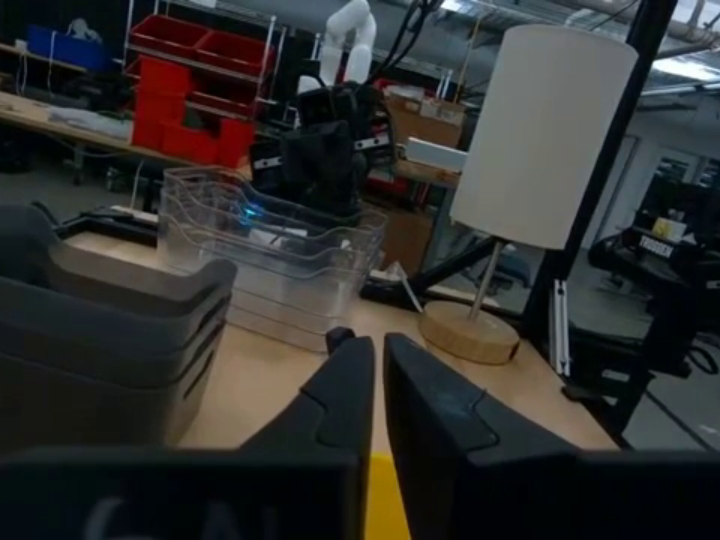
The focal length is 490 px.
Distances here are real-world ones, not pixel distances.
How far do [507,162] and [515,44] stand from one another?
0.151 metres

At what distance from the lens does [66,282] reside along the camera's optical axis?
400 millimetres

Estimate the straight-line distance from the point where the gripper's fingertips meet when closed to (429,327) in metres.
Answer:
0.626

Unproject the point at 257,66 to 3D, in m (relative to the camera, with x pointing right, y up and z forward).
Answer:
(-0.573, 1.129, 2.680)

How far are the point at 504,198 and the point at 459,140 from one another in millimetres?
2280

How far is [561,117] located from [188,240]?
0.487m

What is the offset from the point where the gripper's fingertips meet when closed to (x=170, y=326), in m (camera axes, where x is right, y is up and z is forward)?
(-0.113, -0.012, 0.160)

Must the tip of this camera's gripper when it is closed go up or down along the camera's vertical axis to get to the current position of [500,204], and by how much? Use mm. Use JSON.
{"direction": "up", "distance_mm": 108}

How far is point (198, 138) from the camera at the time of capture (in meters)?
2.415

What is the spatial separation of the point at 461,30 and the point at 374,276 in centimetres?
479.9

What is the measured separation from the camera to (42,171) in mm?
4407

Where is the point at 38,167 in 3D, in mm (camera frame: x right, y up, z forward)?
(-3057, 976, 4458)

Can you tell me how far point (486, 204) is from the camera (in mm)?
671

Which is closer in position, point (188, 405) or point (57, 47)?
point (188, 405)

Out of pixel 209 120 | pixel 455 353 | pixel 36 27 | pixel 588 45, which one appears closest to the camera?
pixel 588 45

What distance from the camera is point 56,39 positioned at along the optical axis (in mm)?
3796

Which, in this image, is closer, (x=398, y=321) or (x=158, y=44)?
(x=398, y=321)

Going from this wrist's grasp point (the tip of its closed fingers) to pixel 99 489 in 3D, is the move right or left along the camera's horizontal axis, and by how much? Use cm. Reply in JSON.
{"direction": "left", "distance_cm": 2.4}

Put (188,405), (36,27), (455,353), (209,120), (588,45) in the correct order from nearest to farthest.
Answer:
(188,405), (588,45), (455,353), (209,120), (36,27)

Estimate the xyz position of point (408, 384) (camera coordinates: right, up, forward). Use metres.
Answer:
(0.008, -0.019, 0.082)

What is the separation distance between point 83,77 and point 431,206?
2.993 m

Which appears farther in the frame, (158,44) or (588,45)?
(158,44)

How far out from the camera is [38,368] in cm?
27.2

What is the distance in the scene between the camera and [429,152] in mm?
2632

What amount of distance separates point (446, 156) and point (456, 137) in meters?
0.225

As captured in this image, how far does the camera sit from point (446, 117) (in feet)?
9.099

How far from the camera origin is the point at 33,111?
248.8cm
